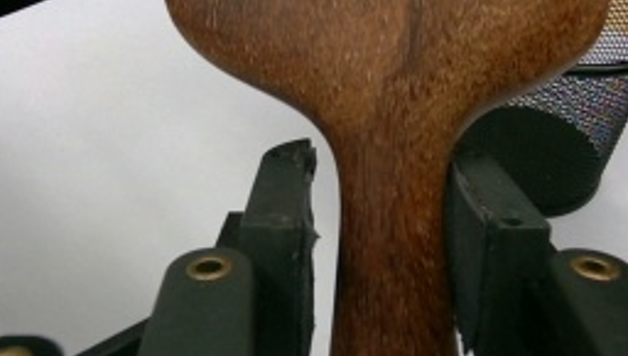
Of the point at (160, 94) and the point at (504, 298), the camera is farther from the point at (160, 94).
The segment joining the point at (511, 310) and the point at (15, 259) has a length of 27.5 centimetres.
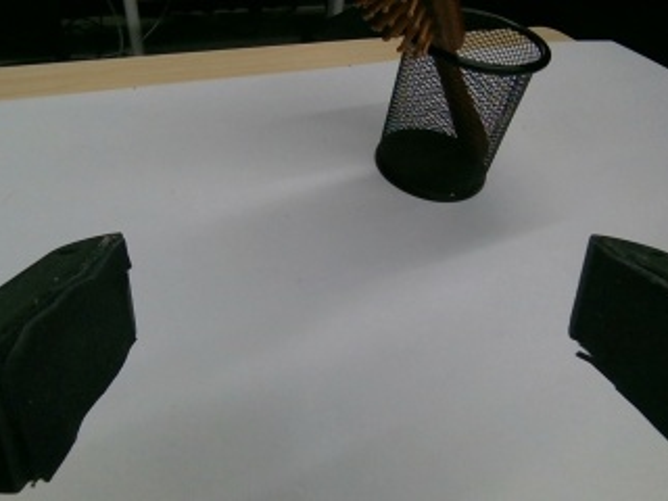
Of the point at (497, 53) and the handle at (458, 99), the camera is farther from the point at (497, 53).
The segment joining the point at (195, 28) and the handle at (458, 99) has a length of 198.5 centimetres.
